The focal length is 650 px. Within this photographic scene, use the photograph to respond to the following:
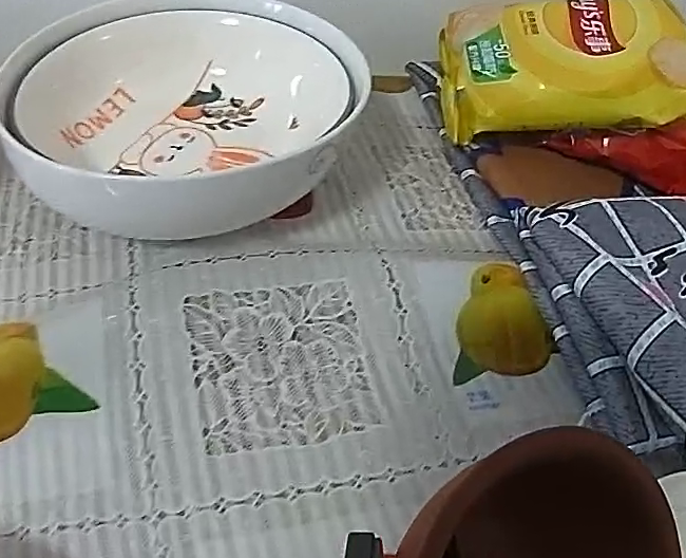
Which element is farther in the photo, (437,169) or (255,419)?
(437,169)

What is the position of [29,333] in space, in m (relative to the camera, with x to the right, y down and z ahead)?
(-0.140, 0.019, 0.265)

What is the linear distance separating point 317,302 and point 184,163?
11.3cm

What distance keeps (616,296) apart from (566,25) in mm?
201

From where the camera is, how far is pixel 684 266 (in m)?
0.318

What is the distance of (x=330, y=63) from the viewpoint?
0.354 m

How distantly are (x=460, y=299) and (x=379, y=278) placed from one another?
0.042 m

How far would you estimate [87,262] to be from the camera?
306 millimetres

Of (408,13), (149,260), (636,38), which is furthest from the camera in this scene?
(408,13)

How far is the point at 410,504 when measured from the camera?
9.74 inches

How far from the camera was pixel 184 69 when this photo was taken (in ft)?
1.262

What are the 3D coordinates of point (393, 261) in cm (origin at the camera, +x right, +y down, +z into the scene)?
(2.5, -0.9, 32.9)

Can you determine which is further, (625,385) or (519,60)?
(519,60)

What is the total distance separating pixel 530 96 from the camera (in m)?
0.369

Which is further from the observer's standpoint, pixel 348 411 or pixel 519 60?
pixel 519 60

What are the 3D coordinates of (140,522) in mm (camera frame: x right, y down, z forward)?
(-78, 89, 225)

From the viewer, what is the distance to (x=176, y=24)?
37.6 centimetres

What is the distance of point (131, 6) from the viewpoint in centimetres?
36.6

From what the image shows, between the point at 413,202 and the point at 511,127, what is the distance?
8.1 cm

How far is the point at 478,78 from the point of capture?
37.3 centimetres

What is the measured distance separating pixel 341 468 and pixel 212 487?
0.172 feet

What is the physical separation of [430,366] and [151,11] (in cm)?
27.5

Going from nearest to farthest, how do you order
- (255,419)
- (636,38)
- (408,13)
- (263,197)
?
(255,419)
(263,197)
(636,38)
(408,13)
